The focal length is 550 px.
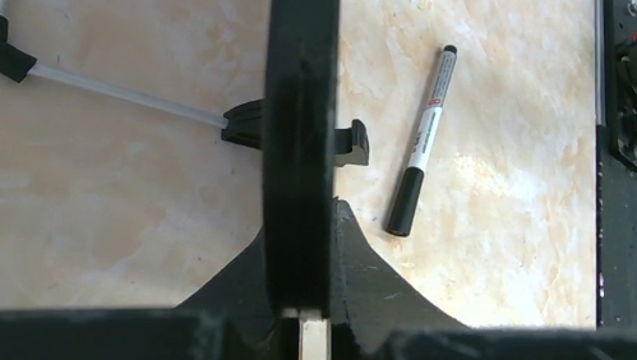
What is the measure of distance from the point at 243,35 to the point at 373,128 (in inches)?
3.55

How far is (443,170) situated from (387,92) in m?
0.060

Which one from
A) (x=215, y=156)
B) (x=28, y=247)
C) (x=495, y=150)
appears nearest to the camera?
(x=28, y=247)

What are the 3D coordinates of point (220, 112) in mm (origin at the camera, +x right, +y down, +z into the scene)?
(-45, -31, 251)

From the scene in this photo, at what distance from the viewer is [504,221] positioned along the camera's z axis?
14.43 inches

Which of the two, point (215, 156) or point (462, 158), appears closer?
point (215, 156)

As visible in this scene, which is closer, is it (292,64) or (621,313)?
(292,64)

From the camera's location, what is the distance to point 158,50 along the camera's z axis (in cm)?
23.8

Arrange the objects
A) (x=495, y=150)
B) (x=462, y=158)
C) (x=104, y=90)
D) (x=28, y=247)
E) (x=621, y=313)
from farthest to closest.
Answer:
1. (x=621, y=313)
2. (x=495, y=150)
3. (x=462, y=158)
4. (x=104, y=90)
5. (x=28, y=247)

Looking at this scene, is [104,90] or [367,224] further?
[367,224]

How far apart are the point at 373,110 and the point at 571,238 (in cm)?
20.4

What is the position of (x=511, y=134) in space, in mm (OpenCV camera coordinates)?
(138, -33, 394)

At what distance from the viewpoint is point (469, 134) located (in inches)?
14.30

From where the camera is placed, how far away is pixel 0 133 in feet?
0.635

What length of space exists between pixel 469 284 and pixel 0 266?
24.6cm

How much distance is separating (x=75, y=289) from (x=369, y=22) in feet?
0.719

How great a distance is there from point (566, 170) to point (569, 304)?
0.103 metres

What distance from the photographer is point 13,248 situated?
189mm

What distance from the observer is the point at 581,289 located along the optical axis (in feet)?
1.337

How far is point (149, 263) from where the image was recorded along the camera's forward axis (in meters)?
0.218

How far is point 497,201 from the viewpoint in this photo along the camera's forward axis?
36.6cm

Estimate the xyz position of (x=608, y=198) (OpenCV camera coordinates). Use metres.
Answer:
(0.240, 0.015, 0.459)

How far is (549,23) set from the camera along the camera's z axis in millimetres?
469
